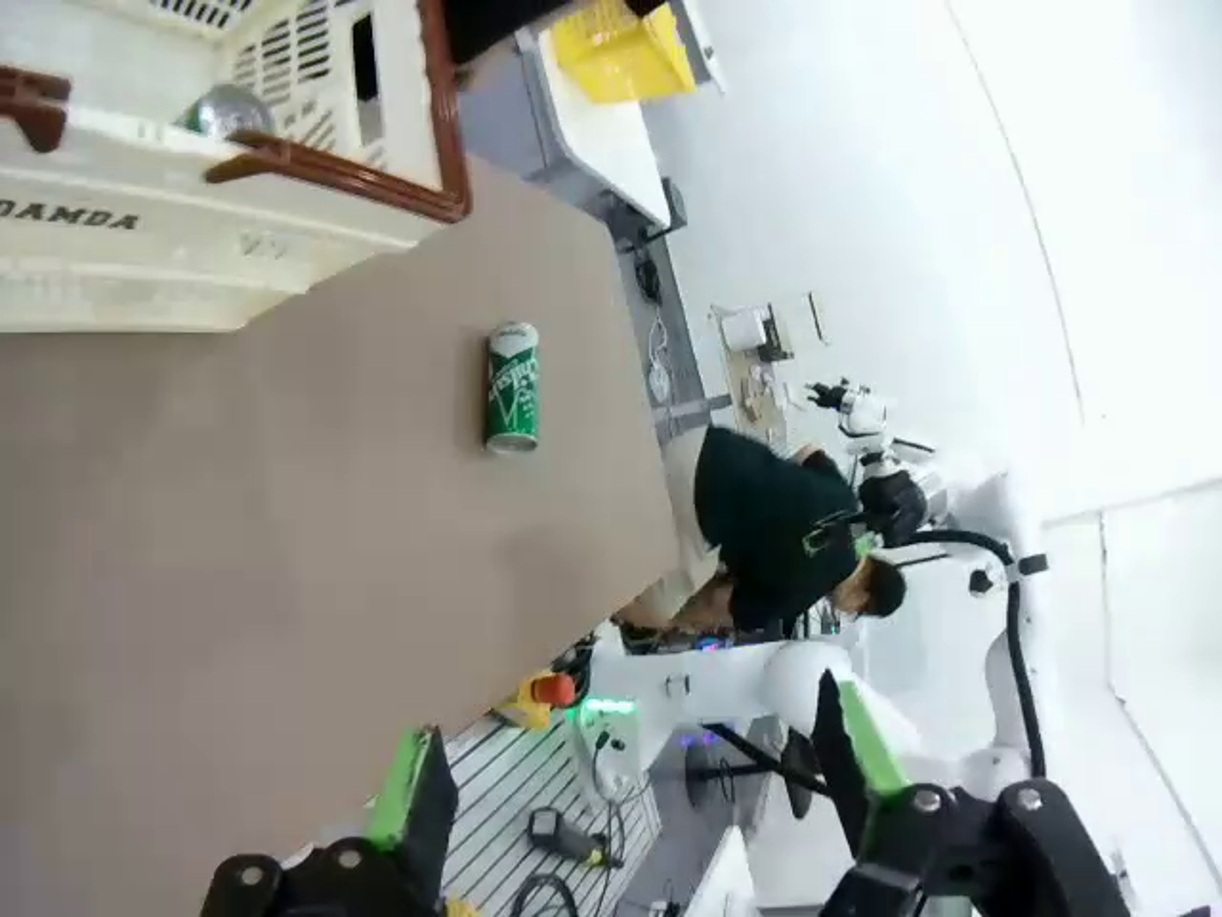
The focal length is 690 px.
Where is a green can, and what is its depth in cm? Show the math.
Location: (510, 421)
Opposite edges: (511, 323), (511, 451)
Size in the image = 451 - 323 = 128 px
Physical size: about 13.2 cm
Distance from the camera = focal length * physical size / size in the image = 690 * 13.2 / 128 = 71.2 cm
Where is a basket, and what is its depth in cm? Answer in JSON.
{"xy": [617, 56], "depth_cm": 109.1}
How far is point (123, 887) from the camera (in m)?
0.25
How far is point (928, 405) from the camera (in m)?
3.70
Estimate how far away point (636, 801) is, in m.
1.09
